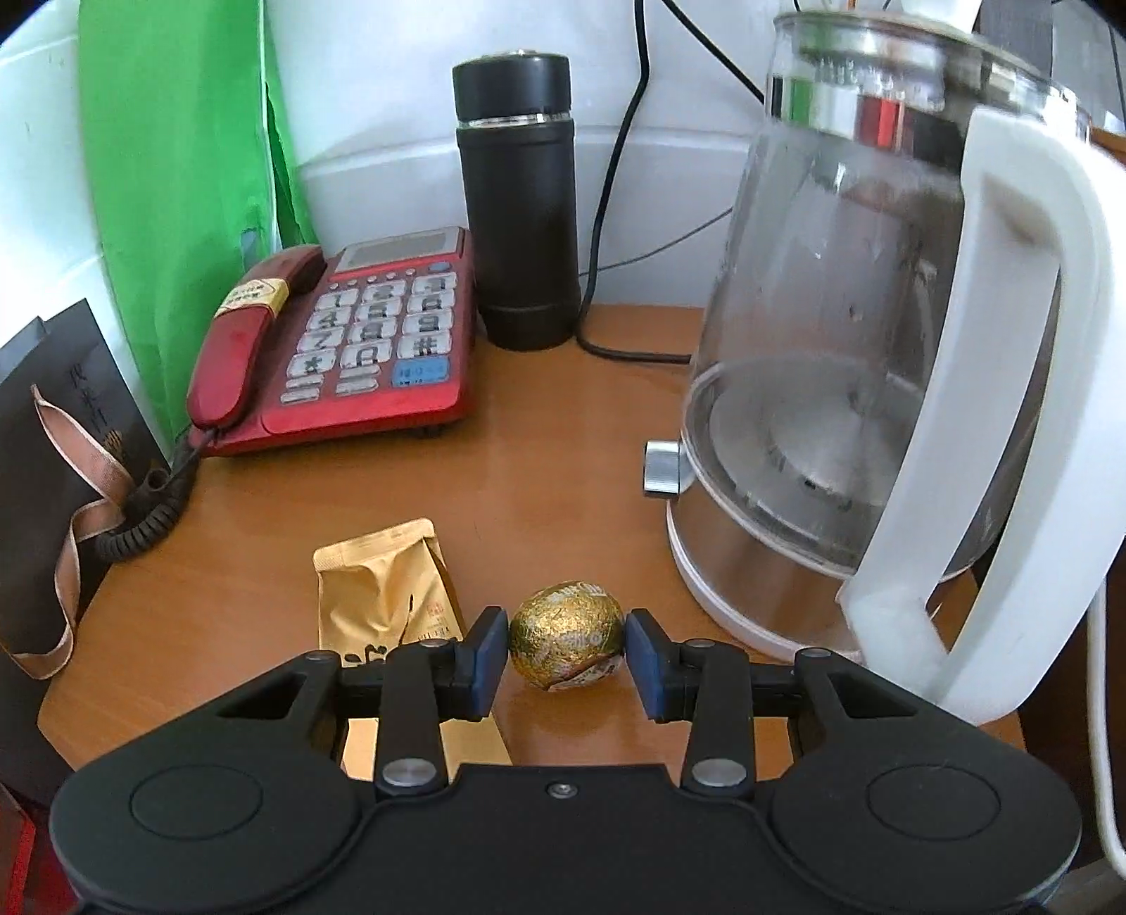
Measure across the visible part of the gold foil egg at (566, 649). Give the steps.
Real size ≈ 2.9 cm
Edge pixels: (566, 581), (566, 689)
Size in pixels = 689 − 581 = 108 px
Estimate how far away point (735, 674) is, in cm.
7.8
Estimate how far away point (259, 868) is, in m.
0.034
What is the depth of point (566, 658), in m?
0.124
